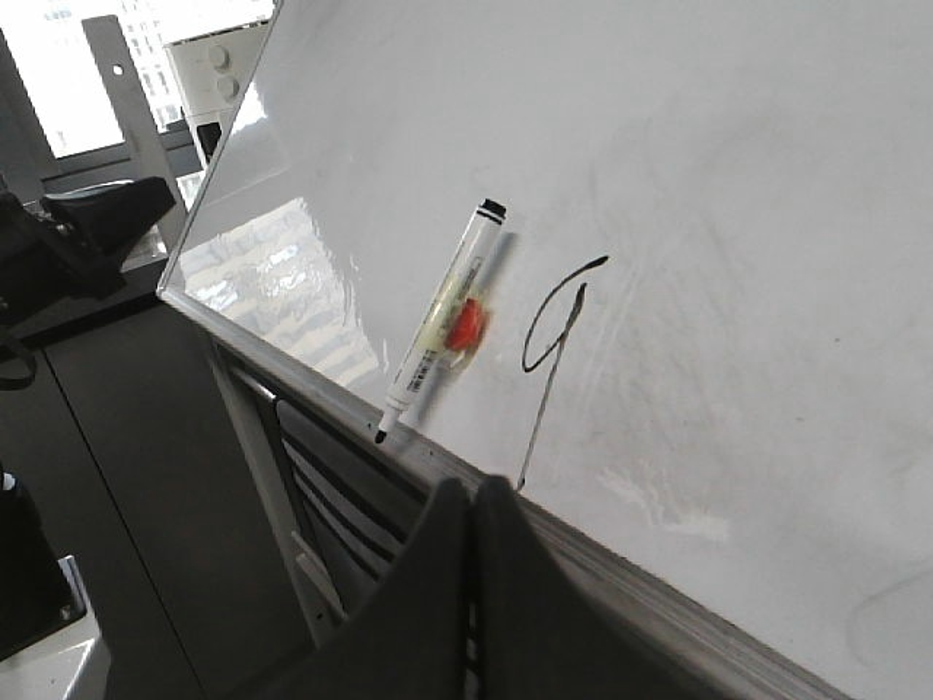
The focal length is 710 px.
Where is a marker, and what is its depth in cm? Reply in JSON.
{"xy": [426, 350], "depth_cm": 36.2}
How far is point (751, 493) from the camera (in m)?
0.233
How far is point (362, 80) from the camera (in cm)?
59.2
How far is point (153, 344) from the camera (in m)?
1.142
